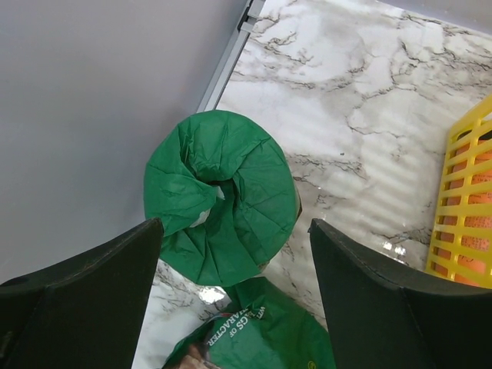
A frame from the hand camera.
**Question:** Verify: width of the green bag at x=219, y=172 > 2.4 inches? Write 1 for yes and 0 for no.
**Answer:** 1

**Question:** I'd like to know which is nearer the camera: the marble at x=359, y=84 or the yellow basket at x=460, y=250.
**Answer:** the yellow basket

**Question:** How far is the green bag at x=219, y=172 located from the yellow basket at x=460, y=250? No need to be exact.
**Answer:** about 7 inches

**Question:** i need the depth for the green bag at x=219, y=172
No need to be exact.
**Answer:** about 8 inches

